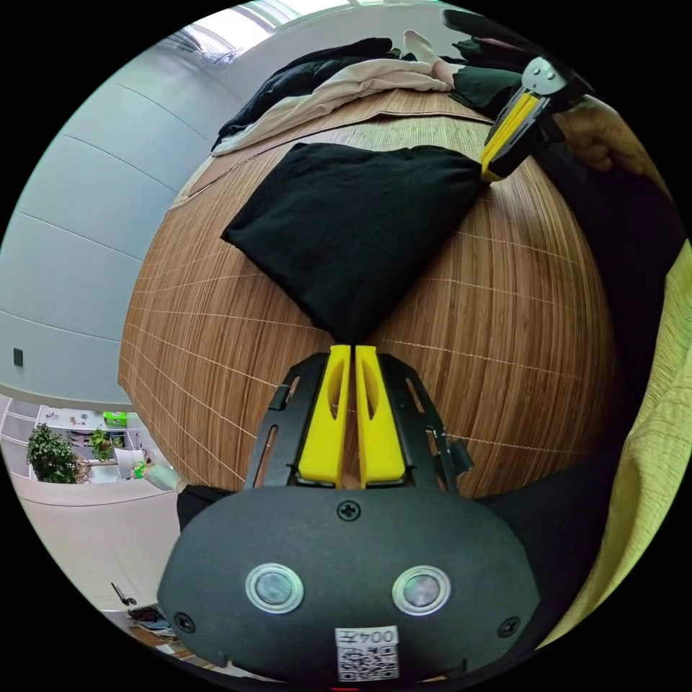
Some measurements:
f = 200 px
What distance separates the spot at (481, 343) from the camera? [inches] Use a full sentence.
The spot at (481, 343) sits 6.9 inches from the camera.
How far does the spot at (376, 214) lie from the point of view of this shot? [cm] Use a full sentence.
Measured from the camera, the spot at (376, 214) is 19.3 centimeters away.
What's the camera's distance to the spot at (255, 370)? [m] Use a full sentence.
The camera sees the spot at (255, 370) at a depth of 0.263 meters.
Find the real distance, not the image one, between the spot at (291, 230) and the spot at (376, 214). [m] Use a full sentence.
The estimated distance from the spot at (376, 214) to the spot at (291, 230) is 0.112 meters.
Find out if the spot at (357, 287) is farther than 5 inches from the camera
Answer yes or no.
Yes.
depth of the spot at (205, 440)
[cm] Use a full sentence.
Looking through the camera, the spot at (205, 440) is about 29.0 centimeters away.
